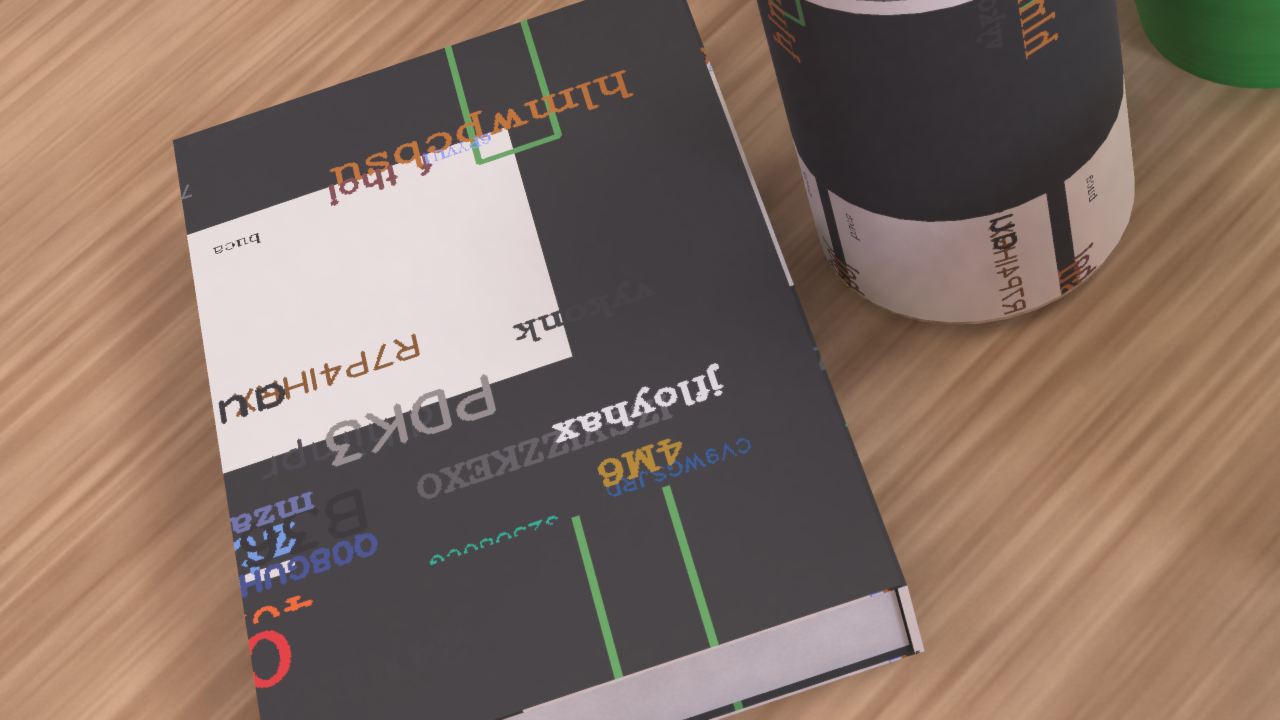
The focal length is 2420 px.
Q1. I'm trying to figure out if point [651, 591] or point [183, 461] is closer to the camera. Which? Reply in plain English.
A1. Point [651, 591] is closest.

Q2. I'm trying to figure out if point [1122, 554] or point [188, 375] is closer to the camera. Which? Reply in plain English.
A2. Point [1122, 554] is closest.

Q3. What's the 3D distance point [978, 550] to point [1122, 554]? In millimetres, please. Reply in plain English.
A3. The distance is about 30 mm.

Q4. If I'm looking through this camera, how far away is point [978, 550]? In millimetres, please. Reply in plain English.
A4. That's 510 mm.

Q5. From where this photo was taken, how far away is point [982, 228]? In millimetres, please. Reply in plain English.
A5. Roughly 516 mm.

Q6. i need the depth for point [670, 301]
In millimetres, please. Reply in plain English.
A6. Around 536 mm.

Q7. Determine the distance from point [651, 591] to point [670, 301]. In millimetres, please. Reply in plain English.
A7. It comes to 76 mm.

